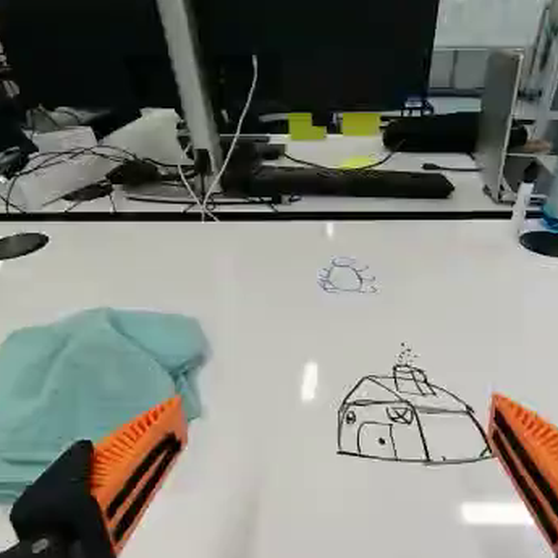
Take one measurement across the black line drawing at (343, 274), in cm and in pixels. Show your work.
True span ≈ 6.8 cm
Edges: (319, 274), (369, 276)
Span in pixels = sqrt((369 - 319)^2 + (276 - 274)^2) = 50 px
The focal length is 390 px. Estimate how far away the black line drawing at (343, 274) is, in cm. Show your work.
Distance from the camera = focal length * true span / span in pixels = 390 * 6.8 / 50 = 53.0 cm
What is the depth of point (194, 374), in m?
0.375
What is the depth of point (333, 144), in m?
1.037
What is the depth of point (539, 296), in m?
0.483
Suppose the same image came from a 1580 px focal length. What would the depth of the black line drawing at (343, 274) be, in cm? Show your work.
Distance from the camera = focal length * true span / span in pixels = 1580 * 6.8 / 50 = 214.9 cm
